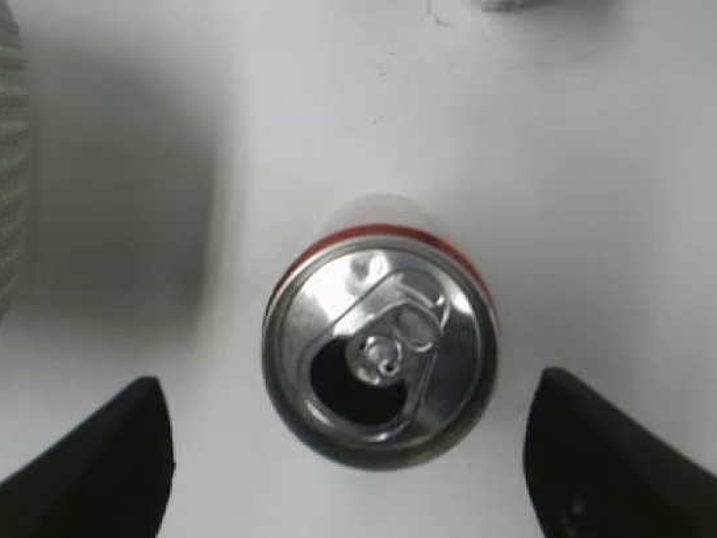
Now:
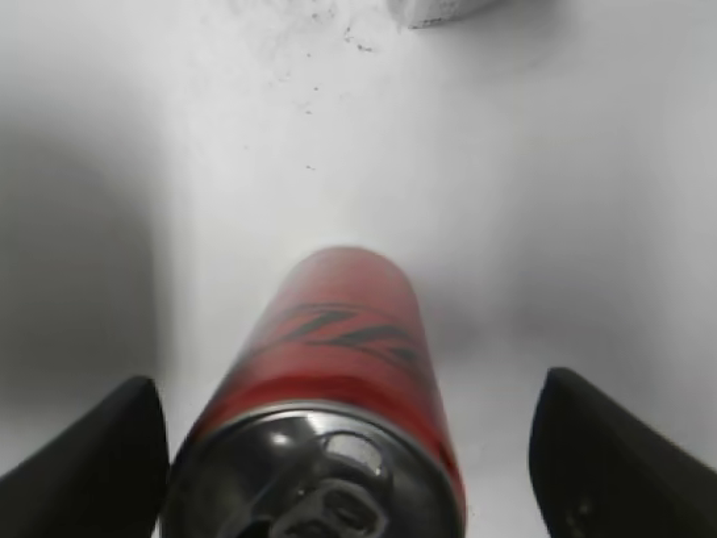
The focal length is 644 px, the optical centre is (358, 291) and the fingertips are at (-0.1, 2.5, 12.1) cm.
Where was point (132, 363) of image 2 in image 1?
[180, 281]
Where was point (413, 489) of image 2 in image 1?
[464, 321]
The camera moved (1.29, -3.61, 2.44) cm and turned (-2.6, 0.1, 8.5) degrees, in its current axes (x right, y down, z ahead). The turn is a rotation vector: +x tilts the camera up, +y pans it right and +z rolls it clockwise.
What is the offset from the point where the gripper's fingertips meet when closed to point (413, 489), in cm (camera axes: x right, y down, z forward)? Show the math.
Match in image 1: (464, 321)
Lens distortion: small
Corrected for the turn = (464, 321) rotated by (2.6, -0.1, -8.5) degrees = (464, 276)
Shift in y = 276 - 489 = -213 px
Pixels from centre = 276 - 291 = -15 px
Depth = (focal length * move down - pixels from centre * move ahead) / shift = (644 * (-3.61) - (-15) * 2.44) / (-213) = (-2324.84 - (-36.6)) / (-213) = -2288.24 / (-213) = 10.7 cm
Right of the camera = (x - centre x) * depth / focal length = (413 - 358) * 10.7 / 644 = 0.9 cm
Down from the camera = (y - centre y) * depth / focal length = (489 - 291) * 10.7 / 644 = 3.3 cm
Offset = (right, down, depth) - fingertips = (0.9, 3.3, 10.7) - (-0.1, 2.5, 12.1) = (1.0, 0.8, -1.4) cm
Is that point where the fingertips would close? yes
